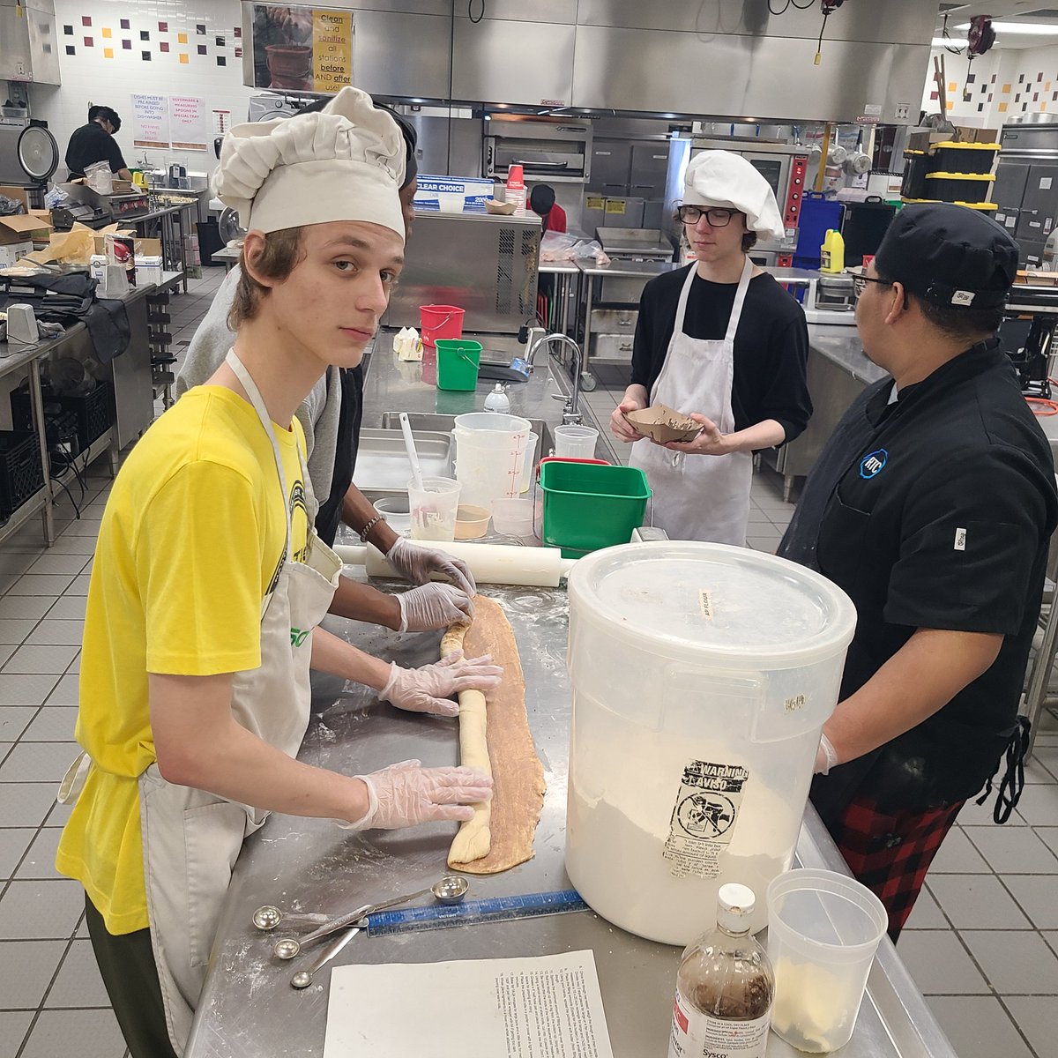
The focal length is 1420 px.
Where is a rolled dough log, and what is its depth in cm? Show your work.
Position in the image: (496, 751)
Opposite edges: (490, 599), (502, 869)
Span in pixels = sqrt((502 - 490)^2 + (869 - 599)^2) = 270 px
Real span: about 37.5 cm
Depth = focal length * real span / span in pixels = 1420 * 37.5 / 270 = 197.2 cm
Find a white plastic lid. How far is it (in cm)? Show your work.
Position in the image: (711, 604)
Opposite edges: (569, 583), (855, 625)
Span in pixels = sqrt((855 - 569)^2 + (625 - 583)^2) = 289 px
Real span: about 32.8 cm
Depth = focal length * real span / span in pixels = 1420 * 32.8 / 289 = 161.2 cm
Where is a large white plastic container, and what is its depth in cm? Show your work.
Position in the image: (693, 725)
Opposite edges: (651, 937), (728, 547)
Span in pixels = sqrt((728 - 651)^2 + (937 - 547)^2) = 398 px
Real span: about 44.0 cm
Depth = focal length * real span / span in pixels = 1420 * 44.0 / 398 = 157.0 cm
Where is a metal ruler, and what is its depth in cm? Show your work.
Position in the image: (475, 912)
Opposite edges: (367, 925), (581, 899)
Span in pixels = sqrt((581 - 367)^2 + (925 - 899)^2) = 216 px
Real span: about 25.6 cm
Depth = focal length * real span / span in pixels = 1420 * 25.6 / 216 = 168.3 cm
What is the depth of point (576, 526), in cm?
270.9
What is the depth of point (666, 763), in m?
1.53
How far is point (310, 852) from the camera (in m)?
1.79
